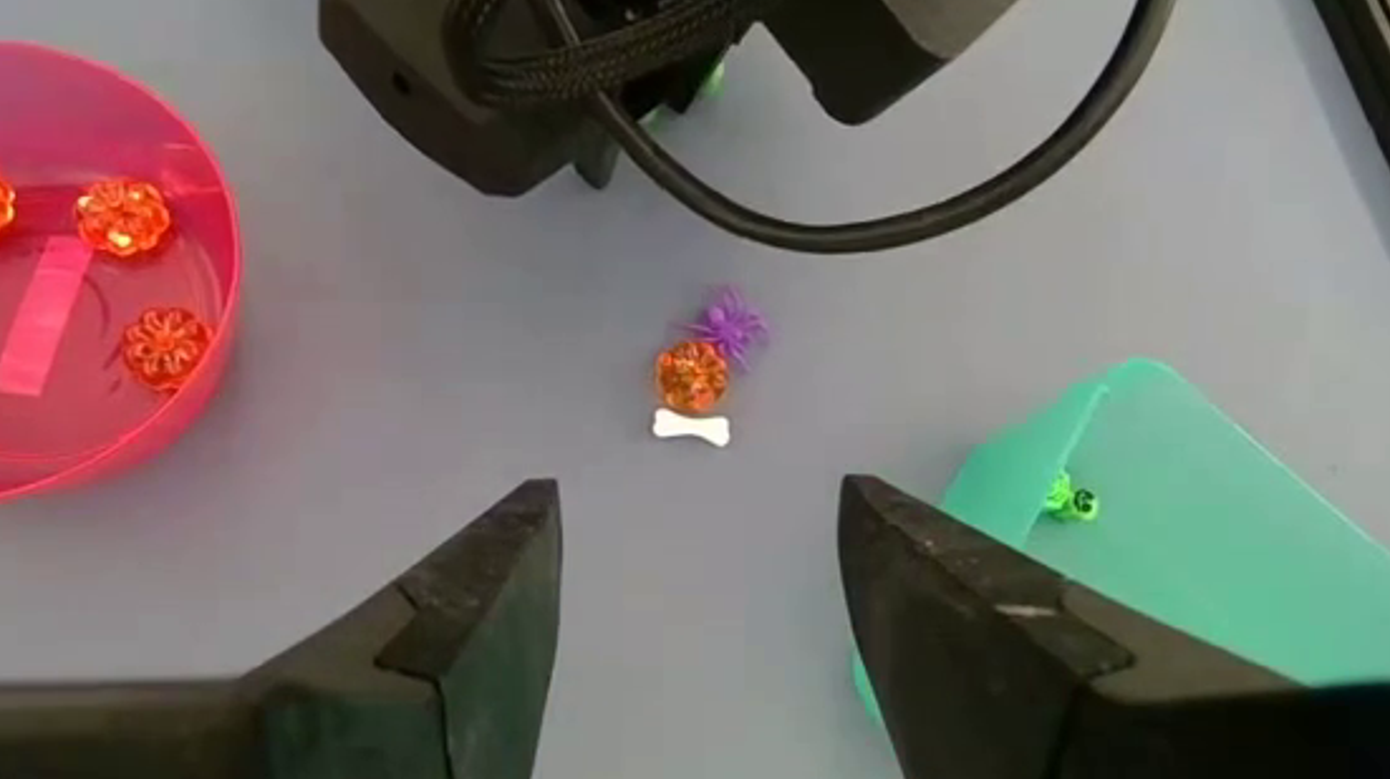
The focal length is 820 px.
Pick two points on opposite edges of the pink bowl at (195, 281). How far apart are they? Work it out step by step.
Actual size ~ 12.0 cm
Opposite edges: (27, 44), (27, 492)
Size in pixels = 492 - 44 = 448 px
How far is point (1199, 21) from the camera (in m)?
0.383
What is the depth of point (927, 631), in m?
0.082
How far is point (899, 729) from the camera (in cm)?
8.8
